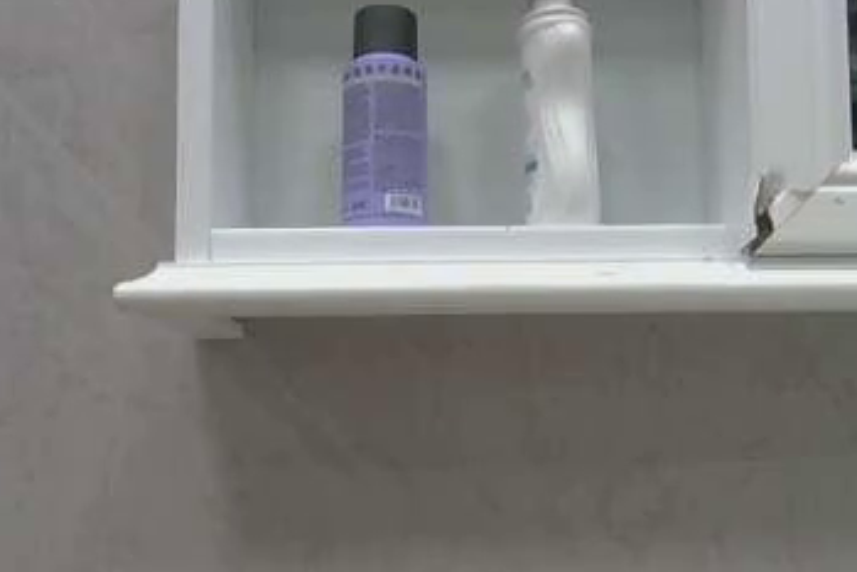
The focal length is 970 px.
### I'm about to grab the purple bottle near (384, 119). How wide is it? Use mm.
43 millimeters wide.

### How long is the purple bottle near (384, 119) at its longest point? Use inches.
Somewhere around 4.6 inches.

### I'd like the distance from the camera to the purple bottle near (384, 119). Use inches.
19.1 inches or so.

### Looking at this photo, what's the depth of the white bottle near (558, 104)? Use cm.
49.8 centimeters.

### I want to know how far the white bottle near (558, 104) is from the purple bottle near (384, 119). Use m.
I get 0.090 meters.

